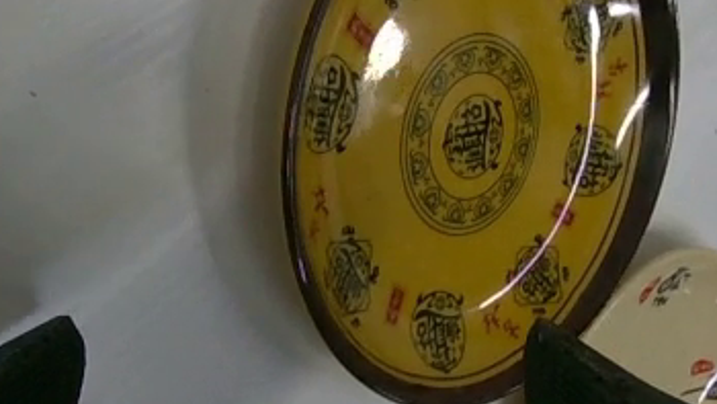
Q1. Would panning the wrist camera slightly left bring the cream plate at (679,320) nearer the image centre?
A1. no

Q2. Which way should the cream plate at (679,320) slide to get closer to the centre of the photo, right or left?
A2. left

